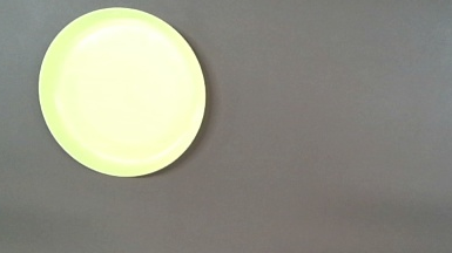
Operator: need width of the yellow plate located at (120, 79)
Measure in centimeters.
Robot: 18.5 cm
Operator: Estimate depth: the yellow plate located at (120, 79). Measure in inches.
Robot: 20.1 in
